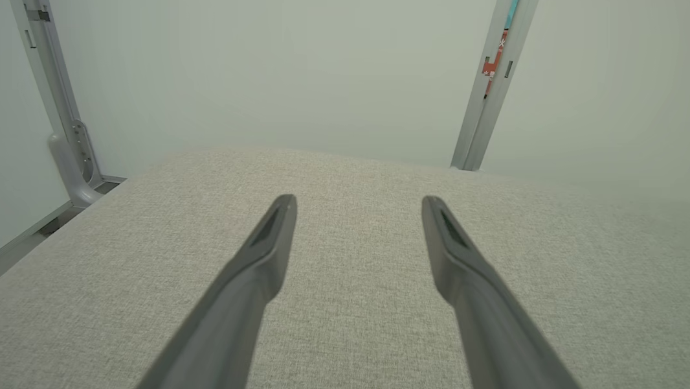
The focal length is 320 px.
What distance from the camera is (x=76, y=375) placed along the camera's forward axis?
0.598 ft

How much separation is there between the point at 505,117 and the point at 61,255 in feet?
2.60

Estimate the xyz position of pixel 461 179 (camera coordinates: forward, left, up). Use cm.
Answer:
(43.3, -16.2, 2.2)

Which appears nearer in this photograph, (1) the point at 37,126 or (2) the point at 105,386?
(2) the point at 105,386

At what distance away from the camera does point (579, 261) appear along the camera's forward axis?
295 mm

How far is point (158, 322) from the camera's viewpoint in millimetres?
217

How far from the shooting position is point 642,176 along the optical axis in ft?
2.43

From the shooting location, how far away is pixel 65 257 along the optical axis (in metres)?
0.27

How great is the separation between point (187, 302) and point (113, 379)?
0.06 m

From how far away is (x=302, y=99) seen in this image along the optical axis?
0.73 metres

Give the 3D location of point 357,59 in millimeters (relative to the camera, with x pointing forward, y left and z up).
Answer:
(678, -29, 294)

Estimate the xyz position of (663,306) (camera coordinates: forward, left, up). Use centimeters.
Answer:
(25.6, -27.4, -9.7)

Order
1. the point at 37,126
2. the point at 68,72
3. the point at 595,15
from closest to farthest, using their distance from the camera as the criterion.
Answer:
1. the point at 595,15
2. the point at 37,126
3. the point at 68,72

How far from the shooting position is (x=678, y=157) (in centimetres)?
70.9

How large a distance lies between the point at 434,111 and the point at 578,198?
373 mm

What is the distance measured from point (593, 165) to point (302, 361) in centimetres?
85.0

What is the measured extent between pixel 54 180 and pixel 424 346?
0.90 m

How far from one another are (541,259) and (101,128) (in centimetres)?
101.6

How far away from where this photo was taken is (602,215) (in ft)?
1.25

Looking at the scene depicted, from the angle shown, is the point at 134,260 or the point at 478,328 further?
the point at 134,260

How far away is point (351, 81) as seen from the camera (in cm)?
70.2

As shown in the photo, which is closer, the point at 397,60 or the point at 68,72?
the point at 397,60

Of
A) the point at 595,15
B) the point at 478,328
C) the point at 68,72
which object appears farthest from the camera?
the point at 68,72
